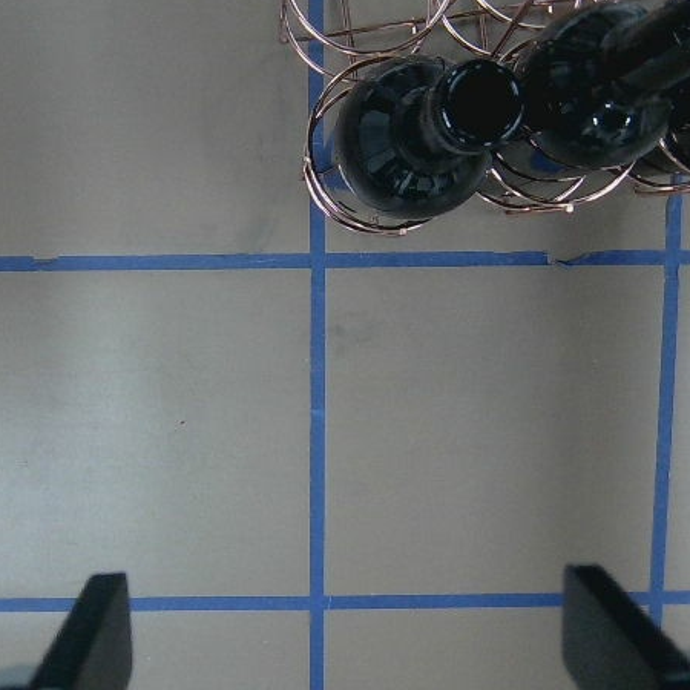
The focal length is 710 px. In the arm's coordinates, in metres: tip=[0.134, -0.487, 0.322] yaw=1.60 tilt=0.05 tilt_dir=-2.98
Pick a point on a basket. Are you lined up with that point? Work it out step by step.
Basket: pixel (377, 17)
Spot straight below the gripper: (311, 388)
Gap right in the picture ≈ 0.047 m
Gap up in the picture ≈ 0.243 m
Picture right, in the arm's axes = (cos(yaw), sin(yaw)) = (cos(1.60), sin(1.60)) = (-0.029, 1.000)
Picture up, in the arm's axes = (-sin(yaw), cos(yaw)) = (-1.000, -0.029)
Move = gap right * picture right + gap up * picture up = 0.047 * (-0.029, 1.000) + 0.243 * (-1.000, -0.029) = (-0.244, 0.040) m
Target = tip + move = (0.134, -0.487) + (-0.244, 0.040) = (-0.110, -0.447) m
Distance to move = sqrt((-0.244)^2 + 0.040^2) = 0.247 m
Lined up (within 0.02 m)? 0.247 >= 0.02, so no
